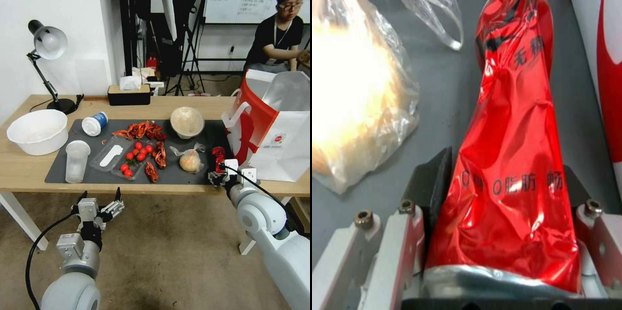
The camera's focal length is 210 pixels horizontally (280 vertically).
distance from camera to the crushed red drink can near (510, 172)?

3.4 inches

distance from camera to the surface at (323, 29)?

4.7 inches

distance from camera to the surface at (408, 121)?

6.1 inches

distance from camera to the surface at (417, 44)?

8.2 inches

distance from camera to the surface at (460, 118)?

6.4 inches

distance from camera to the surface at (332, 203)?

5.2 inches

